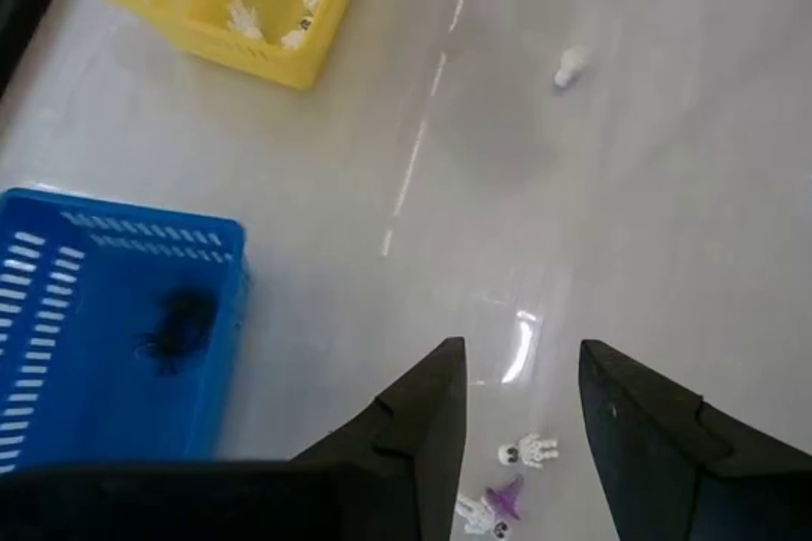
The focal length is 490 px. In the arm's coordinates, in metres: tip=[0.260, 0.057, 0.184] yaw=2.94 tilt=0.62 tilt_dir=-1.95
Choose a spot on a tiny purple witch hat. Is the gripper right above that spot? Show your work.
Tiny purple witch hat: pixel (501, 496)
Where the gripper would land: (461, 388)
Error right in the image ≈ 0.024 m
Error up in the image ≈ -0.061 m
Image right, in the arm's axes = (cos(yaw), sin(yaw)) = (cos(2.94), sin(2.94)) = (-0.980, 0.200)
Image up, in the arm's axes = (-sin(yaw), cos(yaw)) = (-0.200, -0.980)
Move = error right × image right + error up × image up = 0.024 × (-0.980, 0.200) + (-0.061) × (-0.200, -0.980) = (-0.011, 0.065) m
New position = tip + move = (0.260, 0.057) + (-0.011, 0.065) = (0.249, 0.122) m
Length of the move = √((-0.011)² + 0.065²) = 0.066 m
Lined up (within 0.02 m)? 0.066 ≥ 0.02, so no
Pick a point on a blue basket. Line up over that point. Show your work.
Blue basket: pixel (96, 256)
Where the gripper would land: (461, 388)
Error right in the image ≈ -0.208 m
Error up in the image ≈ 0.072 m
Image right, in the arm's axes = (cos(yaw), sin(yaw)) = (cos(2.94), sin(2.94)) = (-0.980, 0.200)
Image up, in the arm's axes = (-sin(yaw), cos(yaw)) = (-0.200, -0.980)
Move = error right × image right + error up × image up = -0.208 × (-0.980, 0.200) + 0.072 × (-0.200, -0.980) = (0.189, -0.112) m
New position = tip + move = (0.260, 0.057) + (0.189, -0.112) = (0.449, -0.055) m
Length of the move = √(0.189² + (-0.112)²) = 0.220 m
Lined up before moving (within 0.02 m)? 0.220 ≥ 0.02, so no
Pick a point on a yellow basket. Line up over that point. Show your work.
Yellow basket: pixel (191, 21)
Where the gripper would land: (461, 388)
Error right in the image ≈ -0.155 m
Error up in the image ≈ 0.195 m
Image right, in the arm's axes = (cos(yaw), sin(yaw)) = (cos(2.94), sin(2.94)) = (-0.980, 0.200)
Image up, in the arm's axes = (-sin(yaw), cos(yaw)) = (-0.200, -0.980)
Move = error right × image right + error up × image up = -0.155 × (-0.980, 0.200) + 0.195 × (-0.200, -0.980) = (0.113, -0.222) m
New position = tip + move = (0.260, 0.057) + (0.113, -0.222) = (0.373, -0.165) m
Length of the move = √(0.113² + (-0.222)²) = 0.249 m
Lined up before moving (within 0.02 m)? 0.249 ≥ 0.02, so no
